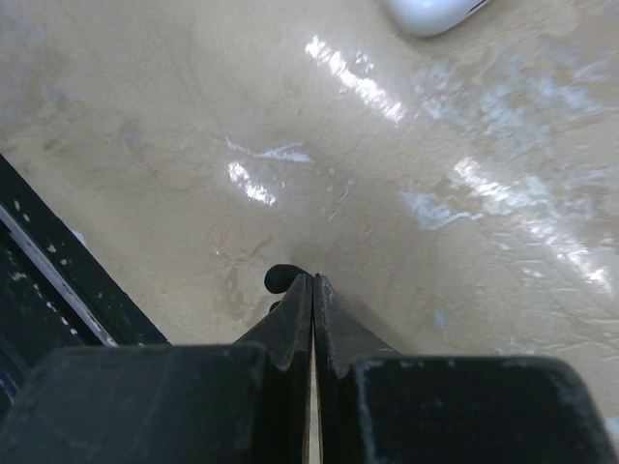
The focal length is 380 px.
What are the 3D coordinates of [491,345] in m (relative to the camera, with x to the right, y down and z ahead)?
(0.073, 0.045, 0.158)

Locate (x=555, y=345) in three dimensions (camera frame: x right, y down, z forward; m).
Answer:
(0.096, 0.043, 0.151)

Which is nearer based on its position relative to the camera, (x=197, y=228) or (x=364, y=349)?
(x=364, y=349)

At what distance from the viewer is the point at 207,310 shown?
19.7 centimetres

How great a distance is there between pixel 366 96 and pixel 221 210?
8.9 centimetres

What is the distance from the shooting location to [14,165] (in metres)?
0.233

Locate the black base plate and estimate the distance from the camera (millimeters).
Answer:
(48, 280), 230 millimeters

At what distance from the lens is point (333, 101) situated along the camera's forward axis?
174 millimetres

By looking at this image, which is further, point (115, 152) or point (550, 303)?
point (115, 152)

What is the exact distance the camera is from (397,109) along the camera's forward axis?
6.53 inches

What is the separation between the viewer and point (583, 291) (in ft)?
0.484

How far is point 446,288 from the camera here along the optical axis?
16.3 cm

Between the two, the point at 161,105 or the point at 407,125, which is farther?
the point at 161,105

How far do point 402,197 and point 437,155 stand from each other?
0.075ft

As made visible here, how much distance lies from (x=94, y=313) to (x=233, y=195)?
115 millimetres

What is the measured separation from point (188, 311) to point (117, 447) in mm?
181

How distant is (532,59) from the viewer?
0.492 ft

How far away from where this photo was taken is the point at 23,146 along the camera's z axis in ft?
0.756

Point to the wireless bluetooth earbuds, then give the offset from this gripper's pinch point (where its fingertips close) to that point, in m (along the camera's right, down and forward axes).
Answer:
[280,278], offset (-0.016, 0.002, 0.032)
